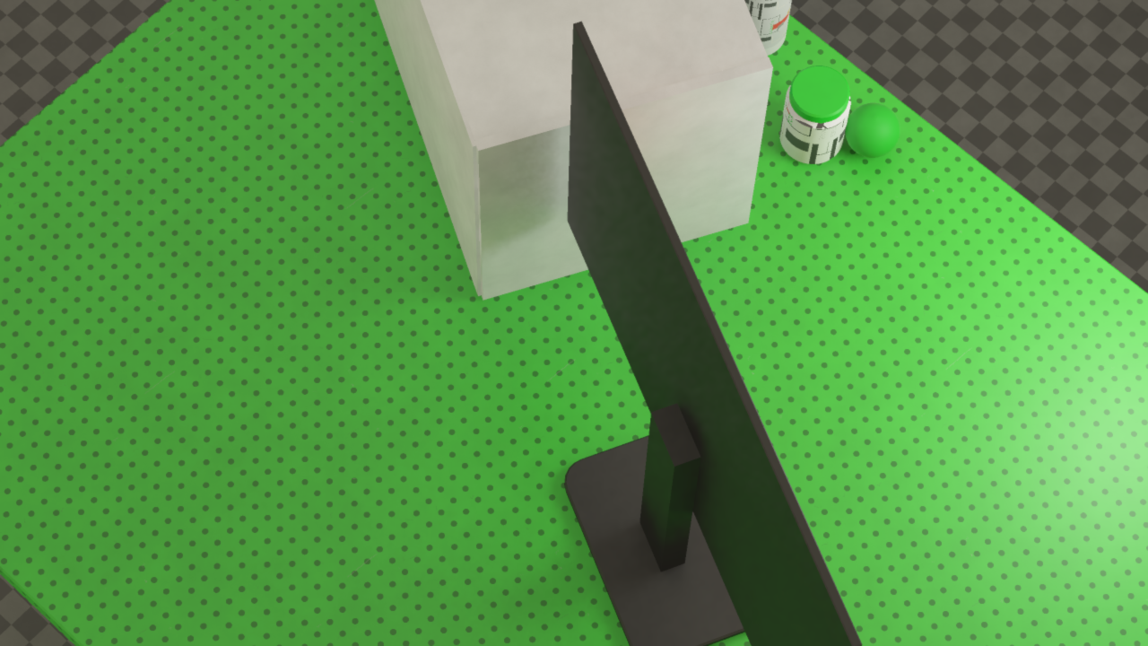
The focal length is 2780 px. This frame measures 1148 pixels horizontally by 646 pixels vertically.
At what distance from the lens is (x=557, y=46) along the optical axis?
2.567 metres

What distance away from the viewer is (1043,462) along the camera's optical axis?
8.982ft

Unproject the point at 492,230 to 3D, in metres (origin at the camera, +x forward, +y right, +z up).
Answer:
(2.671, -0.078, 0.089)

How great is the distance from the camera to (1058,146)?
12.568 ft

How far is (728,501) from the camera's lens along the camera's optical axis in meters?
2.387

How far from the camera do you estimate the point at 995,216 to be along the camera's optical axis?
112.30 inches

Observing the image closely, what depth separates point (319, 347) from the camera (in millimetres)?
2778

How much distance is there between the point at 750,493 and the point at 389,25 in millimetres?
813

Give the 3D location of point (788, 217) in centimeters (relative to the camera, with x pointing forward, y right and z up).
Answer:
(284.8, 22.0, 10.8)

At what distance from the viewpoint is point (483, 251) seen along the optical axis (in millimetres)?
2706

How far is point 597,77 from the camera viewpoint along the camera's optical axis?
2.331m

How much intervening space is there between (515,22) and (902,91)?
1.386 metres

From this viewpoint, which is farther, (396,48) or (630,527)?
(396,48)

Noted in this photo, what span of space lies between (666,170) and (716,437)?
0.410m

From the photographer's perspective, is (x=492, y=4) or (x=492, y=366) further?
(x=492, y=366)

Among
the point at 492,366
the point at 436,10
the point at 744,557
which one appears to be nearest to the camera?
the point at 744,557

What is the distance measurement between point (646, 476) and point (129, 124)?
702 millimetres
